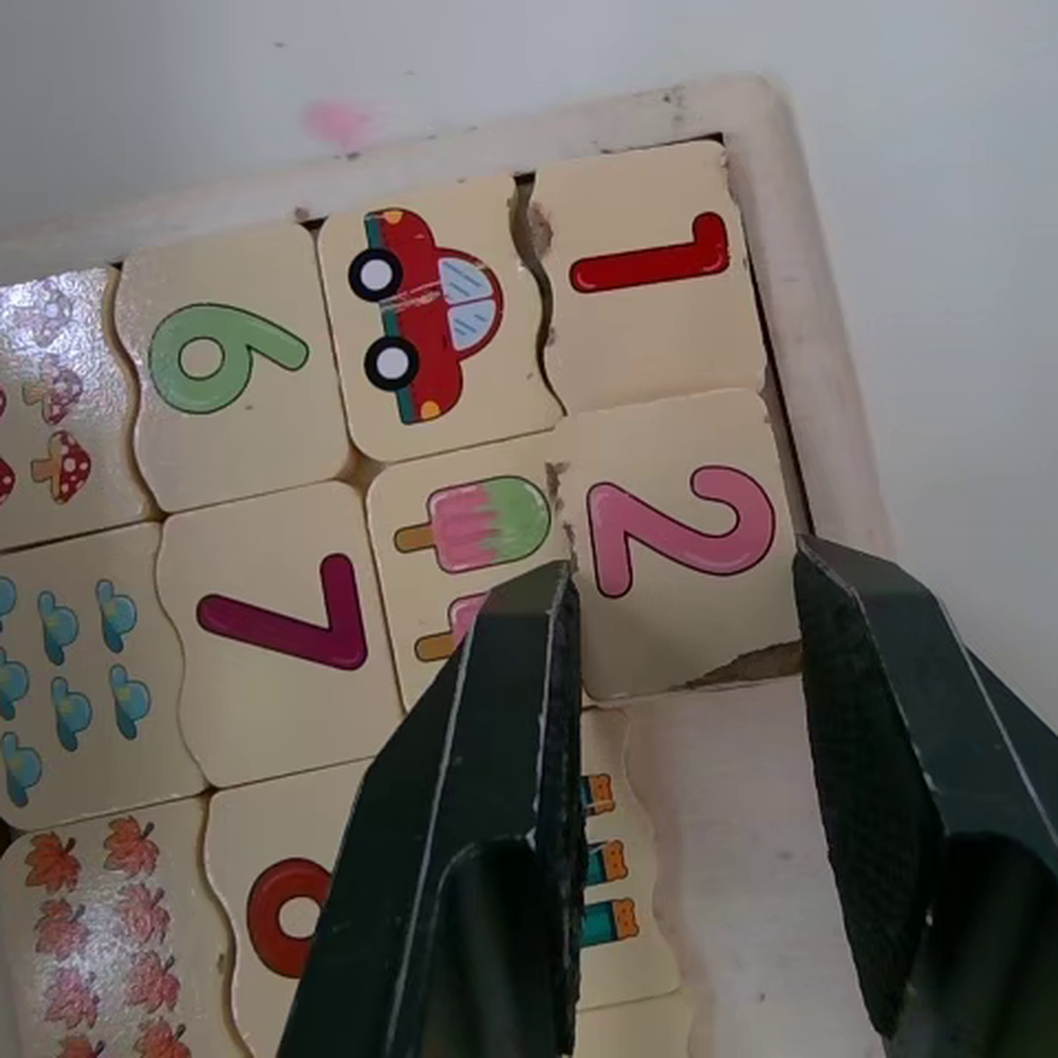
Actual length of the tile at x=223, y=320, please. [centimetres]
around 3.5 cm
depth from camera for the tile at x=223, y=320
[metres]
around 0.113 m
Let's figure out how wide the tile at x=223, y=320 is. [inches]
around 1.0 in
